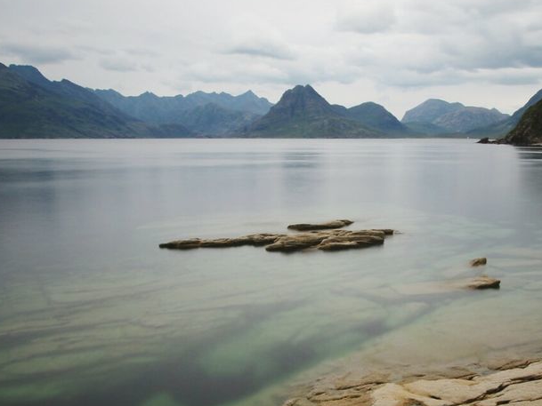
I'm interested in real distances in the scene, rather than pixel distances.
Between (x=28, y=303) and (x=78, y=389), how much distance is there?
416 inches

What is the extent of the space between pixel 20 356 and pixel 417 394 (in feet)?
47.7

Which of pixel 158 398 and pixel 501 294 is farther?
pixel 501 294

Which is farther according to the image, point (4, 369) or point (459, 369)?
point (4, 369)

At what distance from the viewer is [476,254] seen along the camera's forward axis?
33480 millimetres

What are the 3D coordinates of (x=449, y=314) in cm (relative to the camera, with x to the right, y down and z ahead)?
(783, 492, 2160)

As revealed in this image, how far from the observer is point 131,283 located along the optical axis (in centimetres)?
3035

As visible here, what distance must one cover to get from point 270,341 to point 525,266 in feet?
57.7

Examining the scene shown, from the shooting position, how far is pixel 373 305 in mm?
24071

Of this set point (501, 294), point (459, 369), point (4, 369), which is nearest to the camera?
point (459, 369)

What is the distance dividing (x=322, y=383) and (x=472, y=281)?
12.6 m

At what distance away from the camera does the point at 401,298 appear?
24618mm

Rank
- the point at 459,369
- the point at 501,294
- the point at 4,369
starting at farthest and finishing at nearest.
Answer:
the point at 501,294, the point at 4,369, the point at 459,369

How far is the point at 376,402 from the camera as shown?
1384 centimetres

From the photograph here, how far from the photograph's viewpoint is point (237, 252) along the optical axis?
37.0 metres

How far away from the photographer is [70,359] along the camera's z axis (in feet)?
67.0

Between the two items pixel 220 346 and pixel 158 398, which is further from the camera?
pixel 220 346

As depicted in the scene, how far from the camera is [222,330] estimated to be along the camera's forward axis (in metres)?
22.5

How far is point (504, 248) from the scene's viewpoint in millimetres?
34795

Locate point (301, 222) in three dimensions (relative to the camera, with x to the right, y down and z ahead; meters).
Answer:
(3.07, 1.91, 48.24)

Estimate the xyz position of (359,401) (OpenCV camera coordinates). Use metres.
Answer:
(2.59, 5.78, 14.61)

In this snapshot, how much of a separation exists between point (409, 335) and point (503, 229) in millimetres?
26555

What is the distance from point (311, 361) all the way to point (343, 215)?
36301 mm
